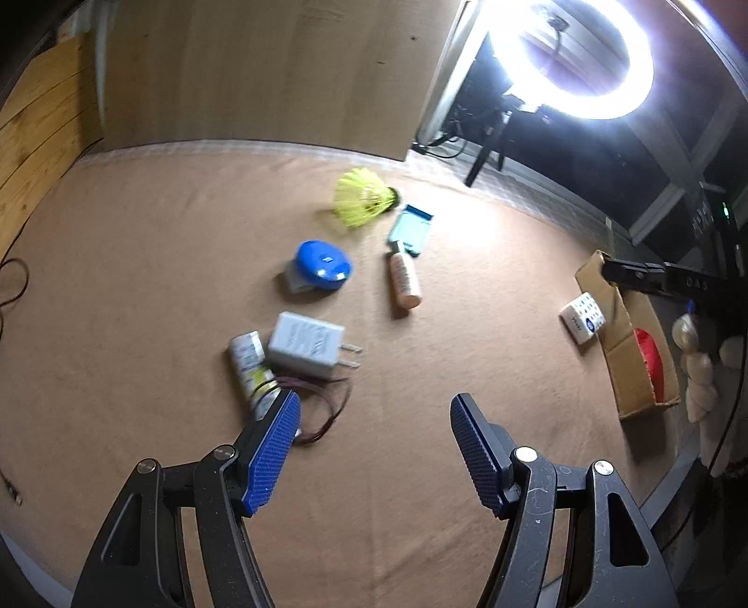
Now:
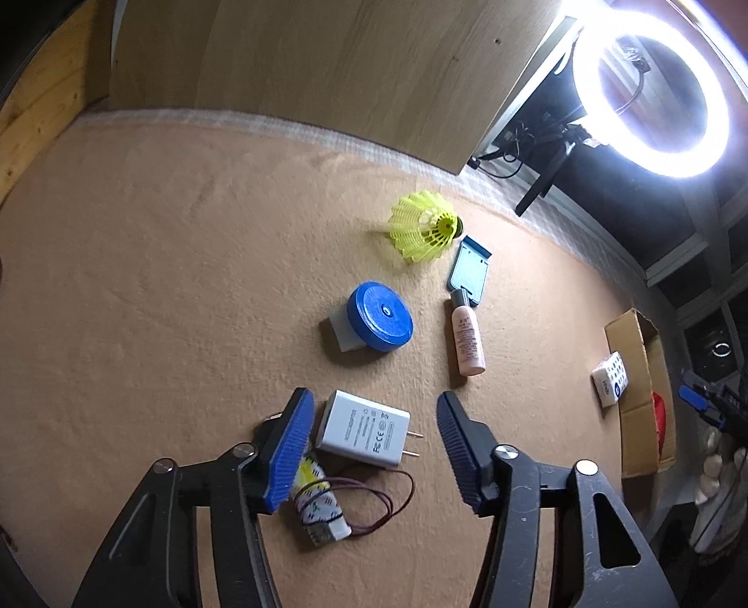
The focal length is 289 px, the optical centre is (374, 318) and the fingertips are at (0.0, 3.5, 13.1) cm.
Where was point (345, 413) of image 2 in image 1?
[287, 327]
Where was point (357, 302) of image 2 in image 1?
[301, 253]
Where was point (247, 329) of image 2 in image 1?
[222, 285]
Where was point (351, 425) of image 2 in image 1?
[292, 335]
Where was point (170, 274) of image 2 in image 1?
[166, 258]
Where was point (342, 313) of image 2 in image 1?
[293, 266]
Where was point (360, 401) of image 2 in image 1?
[300, 318]
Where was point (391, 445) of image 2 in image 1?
[327, 350]
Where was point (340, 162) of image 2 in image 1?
[296, 164]
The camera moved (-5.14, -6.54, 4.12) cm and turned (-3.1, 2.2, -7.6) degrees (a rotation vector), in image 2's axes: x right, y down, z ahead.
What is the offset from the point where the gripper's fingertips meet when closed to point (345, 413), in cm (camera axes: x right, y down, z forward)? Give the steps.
Match in image 1: (287, 327)
Lens distortion: small
With the camera's turn undone = (287, 327) rotated by (3.1, -2.2, 7.6) degrees = (275, 299)
Parallax in y = 299 - 413 = -114 px
Pixels from centre = 299 - 318 = -19 px
Depth = (focal length · move down - pixels from centre · move ahead) / parallax = (289 · (-6.54) - (-19) · 4.12) / (-114) = (-1890.06 - (-78.28)) / (-114) = -1811.78 / (-114) = 15.9 cm
Right of the camera ≈ -1.6 cm
Down from the camera ≈ 5.5 cm
From the fingertips = (right, down, depth) - fingertips = (-1.6, 5.5, 15.9) - (0.0, 3.5, 13.1) = (-1.6, 2.0, 2.8) cm
Between the fingers? no
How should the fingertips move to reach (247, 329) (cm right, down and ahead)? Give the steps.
Match in image 1: (222, 285)
Lens distortion: too large to triangulate
Estimated depth ≈ 17.4 cm
Right of the camera ≈ -8.2 cm
Down from the camera ≈ 0.7 cm
From the fingertips = (right, down, depth) - fingertips = (-8.2, 0.7, 17.4) - (0.0, 3.5, 13.1) = (-8.2, -2.8, 4.3) cm
Between the fingers? no
